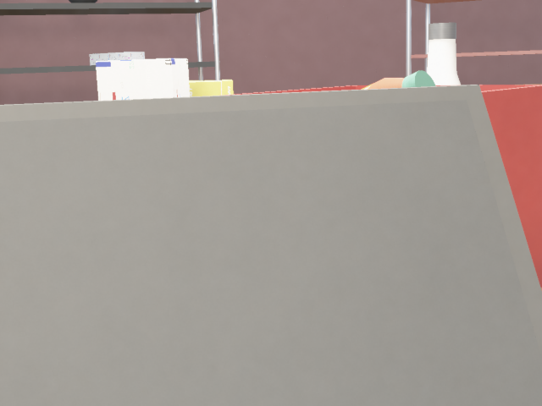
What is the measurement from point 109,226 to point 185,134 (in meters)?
0.05

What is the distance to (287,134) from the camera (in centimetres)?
30.6

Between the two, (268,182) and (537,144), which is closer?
(268,182)

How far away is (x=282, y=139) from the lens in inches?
11.98

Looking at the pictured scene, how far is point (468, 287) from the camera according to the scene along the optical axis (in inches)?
11.42

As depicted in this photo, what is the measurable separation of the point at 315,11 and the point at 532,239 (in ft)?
12.48

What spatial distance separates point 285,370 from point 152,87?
17.26 inches

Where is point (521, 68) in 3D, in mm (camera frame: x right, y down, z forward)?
(1681, -902, 4732)

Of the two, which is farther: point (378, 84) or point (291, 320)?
point (378, 84)

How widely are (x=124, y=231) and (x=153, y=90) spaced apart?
0.40 m

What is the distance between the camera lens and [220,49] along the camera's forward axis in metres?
4.05

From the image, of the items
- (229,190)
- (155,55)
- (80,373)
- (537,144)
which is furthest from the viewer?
(155,55)

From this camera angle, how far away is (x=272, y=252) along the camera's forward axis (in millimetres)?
283

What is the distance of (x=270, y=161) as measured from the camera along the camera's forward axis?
299 mm

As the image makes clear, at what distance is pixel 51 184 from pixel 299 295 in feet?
0.35

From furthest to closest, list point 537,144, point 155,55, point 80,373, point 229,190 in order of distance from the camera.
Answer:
point 155,55 > point 537,144 > point 229,190 > point 80,373

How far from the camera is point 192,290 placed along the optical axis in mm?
271

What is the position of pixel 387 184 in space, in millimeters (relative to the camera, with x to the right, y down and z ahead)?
(50, -8, 303)

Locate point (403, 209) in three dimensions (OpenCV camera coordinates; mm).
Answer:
(56, 3, 300)

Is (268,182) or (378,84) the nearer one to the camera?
(268,182)

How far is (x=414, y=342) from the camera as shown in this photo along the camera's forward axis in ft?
0.91

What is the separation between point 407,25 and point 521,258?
2218mm

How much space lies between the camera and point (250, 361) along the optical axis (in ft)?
0.86
